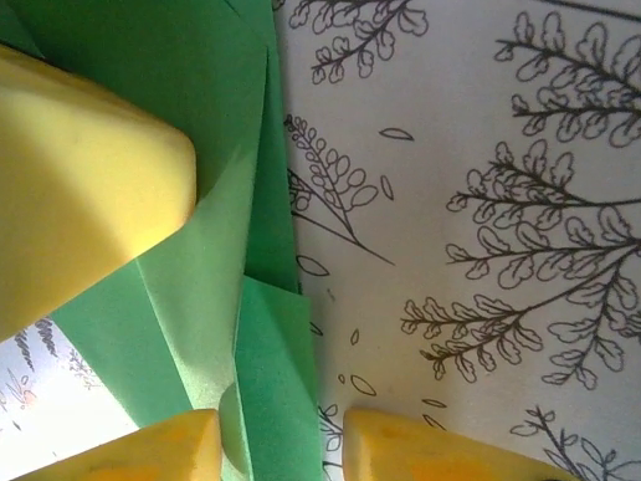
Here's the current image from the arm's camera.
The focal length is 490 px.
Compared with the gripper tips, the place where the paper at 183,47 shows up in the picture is higher.
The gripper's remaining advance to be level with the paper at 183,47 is 1.9 centimetres.
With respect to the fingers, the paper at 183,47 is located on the left.
